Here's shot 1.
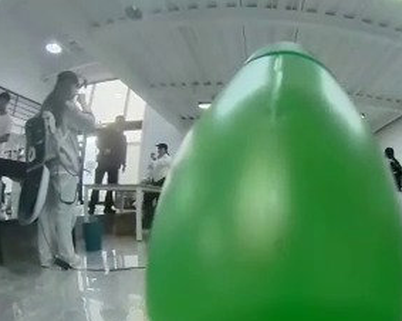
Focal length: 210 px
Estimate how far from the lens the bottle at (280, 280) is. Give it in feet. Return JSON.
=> {"result_ft": 0.2}
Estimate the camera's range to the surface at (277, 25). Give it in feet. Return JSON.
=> {"result_ft": 8.4}
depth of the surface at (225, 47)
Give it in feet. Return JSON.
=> {"result_ft": 11.5}
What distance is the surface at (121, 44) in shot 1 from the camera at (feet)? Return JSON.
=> {"result_ft": 12.1}
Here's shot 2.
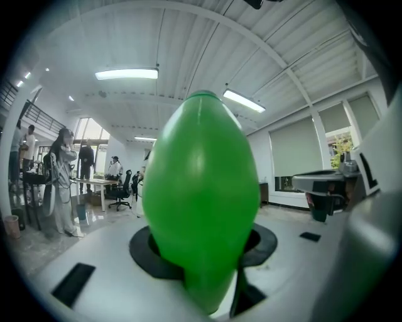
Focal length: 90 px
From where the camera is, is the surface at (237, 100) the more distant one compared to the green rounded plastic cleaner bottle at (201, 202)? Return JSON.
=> {"result": true}
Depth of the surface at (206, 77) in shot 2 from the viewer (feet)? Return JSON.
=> {"result_ft": 5.4}
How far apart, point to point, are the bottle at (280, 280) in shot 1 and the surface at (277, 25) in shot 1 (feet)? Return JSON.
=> {"result_ft": 10.6}
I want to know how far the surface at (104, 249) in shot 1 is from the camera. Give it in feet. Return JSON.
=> {"result_ft": 8.4}
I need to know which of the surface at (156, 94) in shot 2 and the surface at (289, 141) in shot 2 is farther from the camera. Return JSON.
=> {"result": "surface at (289, 141) in shot 2"}
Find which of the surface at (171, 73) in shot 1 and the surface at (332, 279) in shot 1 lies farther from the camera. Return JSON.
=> {"result": "surface at (171, 73) in shot 1"}
